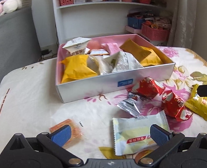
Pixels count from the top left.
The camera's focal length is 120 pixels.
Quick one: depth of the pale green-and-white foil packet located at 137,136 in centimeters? 15.7 cm.
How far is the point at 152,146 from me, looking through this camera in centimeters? About 14.8 cm from the camera.
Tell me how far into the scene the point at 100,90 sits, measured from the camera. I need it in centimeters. Roughly 22.7 cm.
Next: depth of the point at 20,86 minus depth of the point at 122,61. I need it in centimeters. My estimate is 3.7 cm.
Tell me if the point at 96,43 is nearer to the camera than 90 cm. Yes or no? Yes
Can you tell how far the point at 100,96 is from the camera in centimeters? That's 23.0 cm.
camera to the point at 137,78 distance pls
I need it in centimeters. It's roughly 23.0 cm from the lens.
